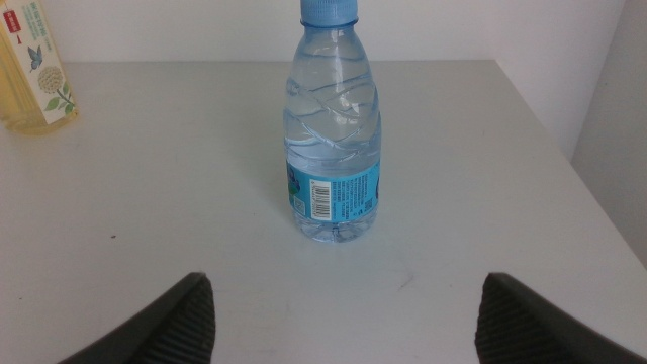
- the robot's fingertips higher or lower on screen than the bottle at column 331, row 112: lower
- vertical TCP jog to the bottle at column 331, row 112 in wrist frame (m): up 0.019
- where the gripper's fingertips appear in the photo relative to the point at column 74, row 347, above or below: above
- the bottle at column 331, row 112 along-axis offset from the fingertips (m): 0.164
